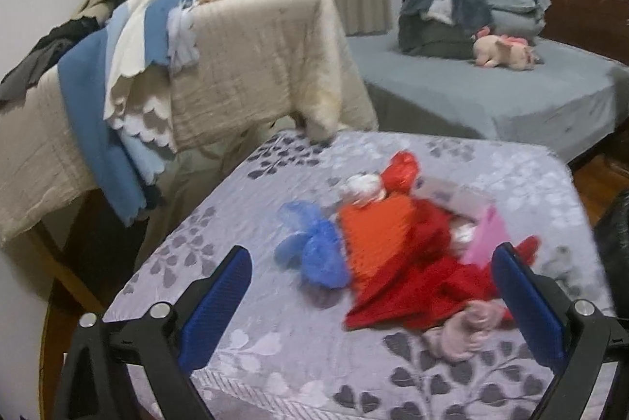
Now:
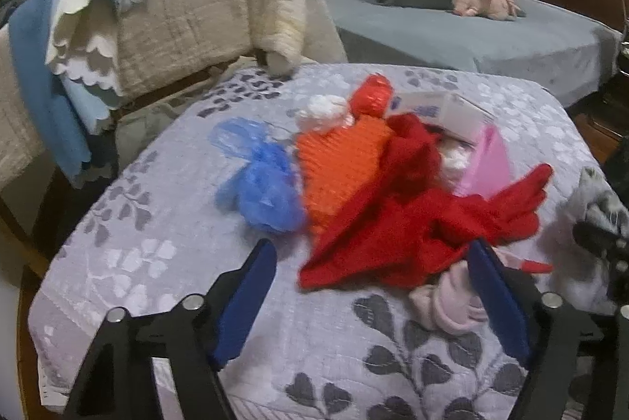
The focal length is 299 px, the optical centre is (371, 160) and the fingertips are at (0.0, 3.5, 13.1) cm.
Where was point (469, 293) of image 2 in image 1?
[464, 333]
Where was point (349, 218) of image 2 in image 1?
[384, 279]
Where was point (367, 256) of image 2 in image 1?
[395, 306]
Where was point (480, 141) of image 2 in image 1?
[482, 220]
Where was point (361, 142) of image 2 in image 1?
[392, 216]
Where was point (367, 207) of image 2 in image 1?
[397, 273]
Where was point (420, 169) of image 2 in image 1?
[436, 244]
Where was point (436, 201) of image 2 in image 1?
[446, 268]
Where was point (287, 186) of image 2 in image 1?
[337, 254]
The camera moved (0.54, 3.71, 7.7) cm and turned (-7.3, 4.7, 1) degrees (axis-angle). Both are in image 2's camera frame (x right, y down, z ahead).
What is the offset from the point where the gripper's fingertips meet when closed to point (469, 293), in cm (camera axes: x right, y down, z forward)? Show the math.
Same point in image 1: (464, 333)
Lens distortion: too large to triangulate
Depth ~ 14.7 cm
Right of the camera ~ 5.4 cm
Down from the camera ~ 7.3 cm
Offset = (right, down, depth) - fingertips = (5.4, 7.3, 14.7) - (0.0, 3.5, 13.1) = (5.4, 3.8, 1.6) cm
Is that point where the fingertips would close? no
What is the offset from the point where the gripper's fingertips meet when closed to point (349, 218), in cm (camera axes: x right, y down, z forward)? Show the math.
Same point in image 1: (384, 279)
Lens distortion: too large to triangulate
Depth ~ 17.7 cm
Right of the camera = (x - centre x) * depth / focal length = (349 - 371) * 17.7 / 299 = -1.3 cm
Down from the camera = (y - centre y) * depth / focal length = (218 - 160) * 17.7 / 299 = 3.4 cm
Offset = (right, down, depth) - fingertips = (-1.3, 3.4, 17.7) - (0.0, 3.5, 13.1) = (-1.3, -0.1, 4.6) cm
Is that point where the fingertips would close? no
